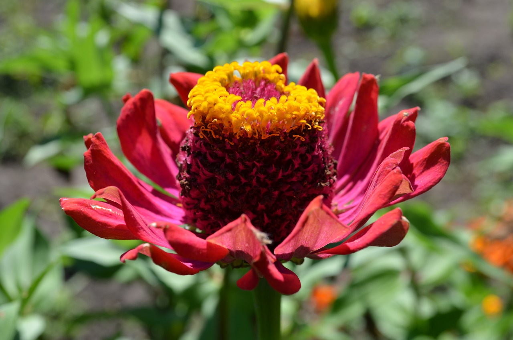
Prompt: Please estimate how far the yellow ring of florets at column 251, row 114 lies from the pink petal at column 146, row 141.
Response: About 2.4 centimetres apart.

Prompt: The pink petal at column 146, row 141 — how wide is it in reality?
Response: That'd be about 0.7 centimetres.

Prompt: Measure the zinnia flower at column 257, row 171 for me, longest side.
Response: It's 6.6 centimetres long.

Prompt: Could you estimate how far the pink petal at column 146, row 141 is from the camera?
Response: Roughly 14.2 centimetres from the viewpoint.

